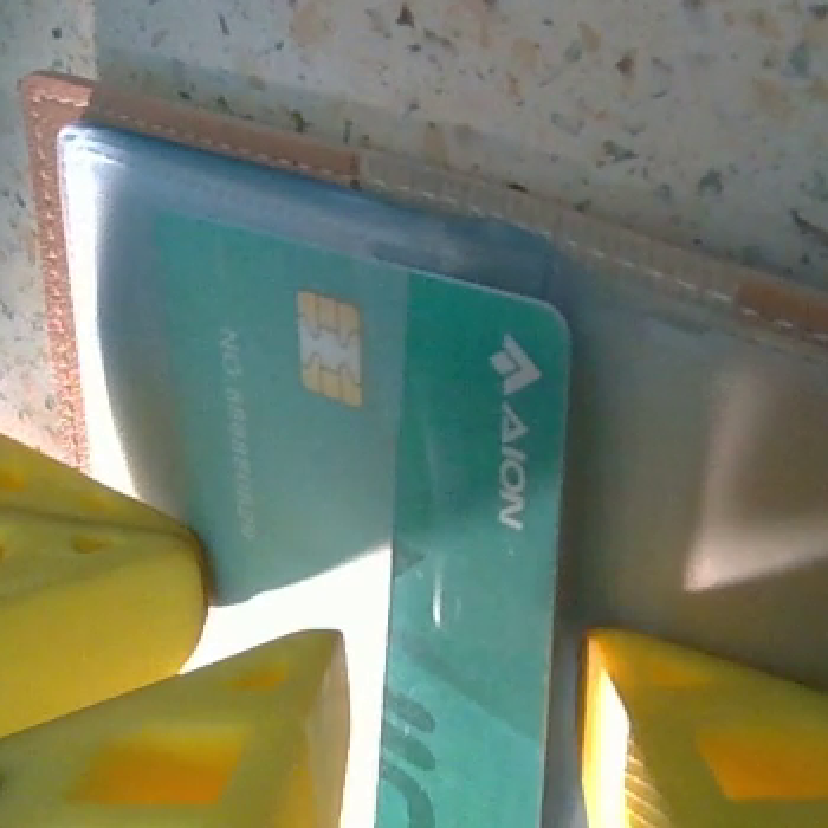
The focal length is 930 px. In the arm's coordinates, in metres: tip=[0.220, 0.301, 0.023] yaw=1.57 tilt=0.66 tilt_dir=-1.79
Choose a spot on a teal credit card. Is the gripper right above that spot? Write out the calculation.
Teal credit card: at (367, 403)
Where the gripper would land: (476, 662)
Gap right in the picture ≈ -0.013 m
Gap up in the picture ≈ 0.026 m
Picture right, in the arm's axes = (cos(yaw), sin(yaw)) = (cos(1.57), sin(1.57)) = (0.001, 1.000)
Picture up, in the arm's axes = (-sin(yaw), cos(yaw)) = (-1.000, 0.001)
Move = gap right · picture right + gap up · picture up = -0.013 · (0.001, 1.000) + 0.026 · (-1.000, 0.001) = (-0.026, -0.013) m
Goal = tip + move = (0.220, 0.301) + (-0.026, -0.013) = (0.194, 0.288) m
Length of the move = √((-0.026)² + (-0.013)²) = 0.029 m
Lined up (within 0.02 m)? 0.029 ≥ 0.02, so no
